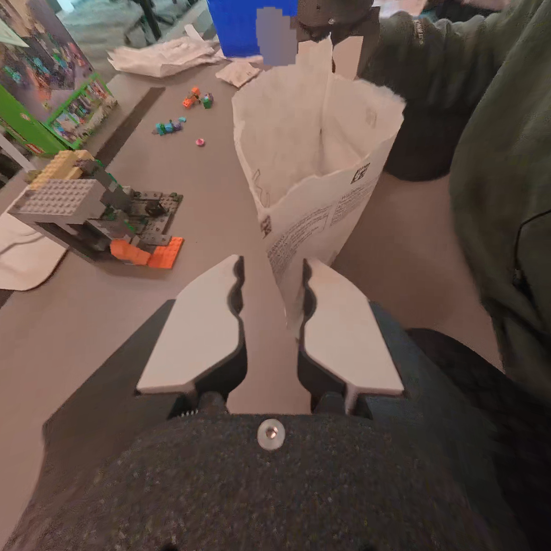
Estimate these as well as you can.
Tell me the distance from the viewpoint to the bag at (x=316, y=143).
About 18cm from the camera.
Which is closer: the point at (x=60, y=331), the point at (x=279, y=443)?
That would be the point at (x=279, y=443).
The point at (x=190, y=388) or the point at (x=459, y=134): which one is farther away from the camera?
Looks like the point at (x=459, y=134).
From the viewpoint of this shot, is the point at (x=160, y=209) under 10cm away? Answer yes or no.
no
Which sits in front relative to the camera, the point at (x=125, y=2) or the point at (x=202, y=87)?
It looks like the point at (x=202, y=87) is nearer.
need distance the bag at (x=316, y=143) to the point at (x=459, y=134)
27cm or so.
